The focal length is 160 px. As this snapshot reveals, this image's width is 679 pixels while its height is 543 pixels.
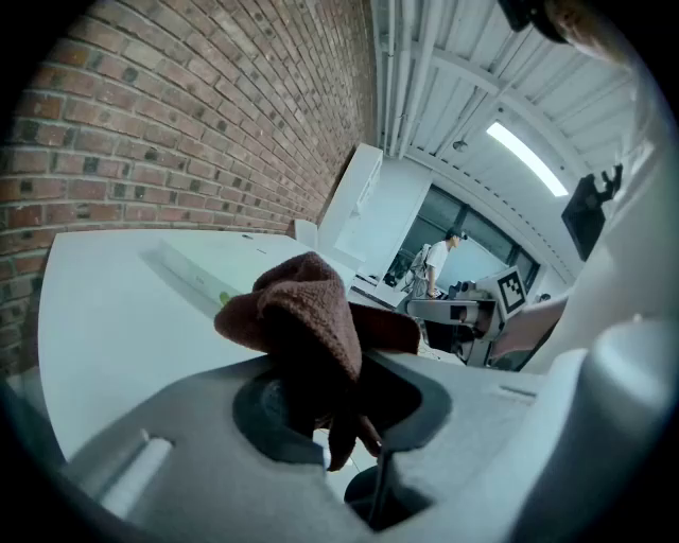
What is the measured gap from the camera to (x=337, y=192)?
160.3 cm

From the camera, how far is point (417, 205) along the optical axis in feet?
8.592

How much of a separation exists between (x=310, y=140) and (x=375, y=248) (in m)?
2.146

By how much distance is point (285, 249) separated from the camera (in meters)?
0.840

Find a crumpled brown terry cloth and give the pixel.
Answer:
(301, 307)

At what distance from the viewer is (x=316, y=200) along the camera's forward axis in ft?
4.801

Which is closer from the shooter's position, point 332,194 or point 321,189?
point 321,189

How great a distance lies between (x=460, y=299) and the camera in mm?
234

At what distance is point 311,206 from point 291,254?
0.794m

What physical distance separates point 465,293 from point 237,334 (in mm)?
316

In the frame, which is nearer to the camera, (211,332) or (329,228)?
(211,332)

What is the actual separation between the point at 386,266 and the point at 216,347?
286.0 cm

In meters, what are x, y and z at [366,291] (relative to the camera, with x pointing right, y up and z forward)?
(0.467, -0.398, 2.659)

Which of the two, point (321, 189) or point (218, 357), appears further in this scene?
point (321, 189)

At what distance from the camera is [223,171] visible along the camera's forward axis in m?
0.502

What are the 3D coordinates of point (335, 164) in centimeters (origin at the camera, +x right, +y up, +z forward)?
(-3.1, 101.0, 140.8)

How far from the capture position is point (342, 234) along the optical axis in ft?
5.598

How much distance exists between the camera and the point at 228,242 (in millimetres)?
563
